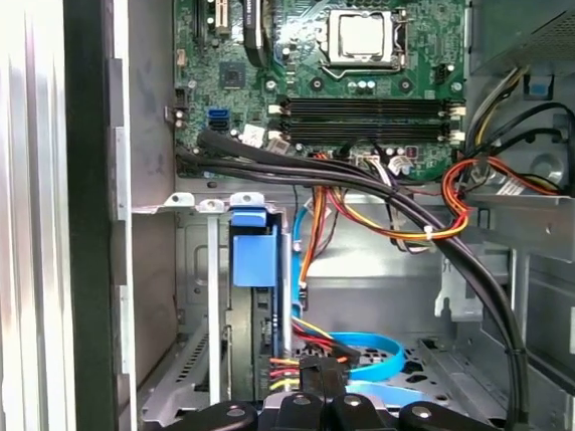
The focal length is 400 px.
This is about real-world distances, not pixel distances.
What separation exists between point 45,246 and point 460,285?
36.2cm

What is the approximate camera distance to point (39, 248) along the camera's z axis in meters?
0.367

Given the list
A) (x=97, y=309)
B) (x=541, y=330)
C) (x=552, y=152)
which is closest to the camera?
(x=97, y=309)

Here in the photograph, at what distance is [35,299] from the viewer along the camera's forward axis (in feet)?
1.207

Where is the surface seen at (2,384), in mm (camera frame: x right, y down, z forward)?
(-265, 157, 371)

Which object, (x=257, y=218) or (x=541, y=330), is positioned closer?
(x=257, y=218)

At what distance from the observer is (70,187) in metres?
0.186

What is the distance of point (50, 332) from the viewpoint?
1.215 ft

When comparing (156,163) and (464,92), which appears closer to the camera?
(156,163)

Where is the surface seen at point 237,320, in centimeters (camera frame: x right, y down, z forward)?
(-2.6, 5.6, 20.9)

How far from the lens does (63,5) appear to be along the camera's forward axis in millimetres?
181

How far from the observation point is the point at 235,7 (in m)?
0.330

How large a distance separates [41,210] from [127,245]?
0.744 feet

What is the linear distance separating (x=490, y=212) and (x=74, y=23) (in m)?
0.285

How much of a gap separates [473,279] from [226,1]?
0.282 metres

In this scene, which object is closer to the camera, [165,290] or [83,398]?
[83,398]

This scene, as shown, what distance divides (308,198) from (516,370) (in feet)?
0.642

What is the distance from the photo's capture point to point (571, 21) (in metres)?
0.232

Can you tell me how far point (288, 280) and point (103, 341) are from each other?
0.311 ft

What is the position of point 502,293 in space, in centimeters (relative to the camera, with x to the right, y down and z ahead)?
(12.9, 4.7, 23.5)

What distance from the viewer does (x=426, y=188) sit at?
34.5 cm

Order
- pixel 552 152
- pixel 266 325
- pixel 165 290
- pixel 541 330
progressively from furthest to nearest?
pixel 552 152 > pixel 165 290 > pixel 541 330 > pixel 266 325

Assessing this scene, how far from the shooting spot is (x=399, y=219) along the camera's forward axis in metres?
0.292
